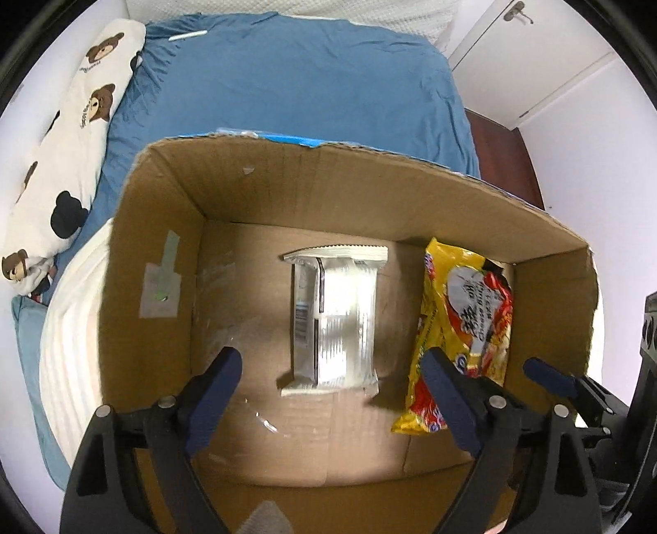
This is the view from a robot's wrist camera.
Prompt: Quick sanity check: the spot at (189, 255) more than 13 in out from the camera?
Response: no

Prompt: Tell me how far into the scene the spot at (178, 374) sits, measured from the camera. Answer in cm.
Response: It's about 14.2 cm away.

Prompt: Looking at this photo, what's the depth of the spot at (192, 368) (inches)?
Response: Approximately 6.5 in.

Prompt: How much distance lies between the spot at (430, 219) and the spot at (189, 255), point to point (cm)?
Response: Looks like 16.7 cm.

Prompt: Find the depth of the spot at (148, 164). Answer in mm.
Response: The spot at (148, 164) sits about 90 mm away.

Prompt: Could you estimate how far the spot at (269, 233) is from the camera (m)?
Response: Estimated at 0.191 m.

